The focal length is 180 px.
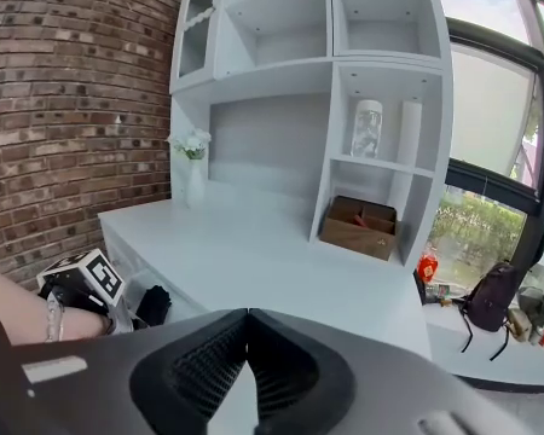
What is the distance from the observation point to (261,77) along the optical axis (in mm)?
529

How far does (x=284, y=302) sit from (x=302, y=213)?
50.2 centimetres

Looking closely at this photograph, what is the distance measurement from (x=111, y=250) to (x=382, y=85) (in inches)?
40.69

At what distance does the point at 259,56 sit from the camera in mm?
671

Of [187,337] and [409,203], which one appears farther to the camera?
[409,203]

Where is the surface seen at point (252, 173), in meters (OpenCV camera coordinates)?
(-0.103, -0.232, 0.939)

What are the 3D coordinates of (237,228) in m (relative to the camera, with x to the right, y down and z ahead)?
(-0.109, 0.037, 0.571)

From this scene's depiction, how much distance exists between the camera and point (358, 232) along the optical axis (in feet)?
1.500

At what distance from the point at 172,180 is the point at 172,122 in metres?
0.274

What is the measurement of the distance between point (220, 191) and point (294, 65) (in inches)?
26.75

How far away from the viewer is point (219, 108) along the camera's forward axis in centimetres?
90.4

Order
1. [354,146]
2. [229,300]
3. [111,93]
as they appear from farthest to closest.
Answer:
[111,93] → [354,146] → [229,300]

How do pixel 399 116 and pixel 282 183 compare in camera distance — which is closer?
pixel 399 116

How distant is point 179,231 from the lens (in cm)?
50.4

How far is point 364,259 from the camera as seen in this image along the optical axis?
17.56 inches

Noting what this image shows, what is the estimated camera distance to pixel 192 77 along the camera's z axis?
22.46 inches

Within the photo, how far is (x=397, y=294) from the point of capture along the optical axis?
0.333 m

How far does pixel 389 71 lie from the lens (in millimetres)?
337

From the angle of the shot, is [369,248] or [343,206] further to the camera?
[343,206]

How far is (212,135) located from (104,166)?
60.3 centimetres

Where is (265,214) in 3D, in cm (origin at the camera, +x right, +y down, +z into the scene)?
(-2.6, -1.2, 73.0)

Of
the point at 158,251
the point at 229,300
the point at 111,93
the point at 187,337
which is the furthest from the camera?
the point at 111,93

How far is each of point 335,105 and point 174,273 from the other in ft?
1.780
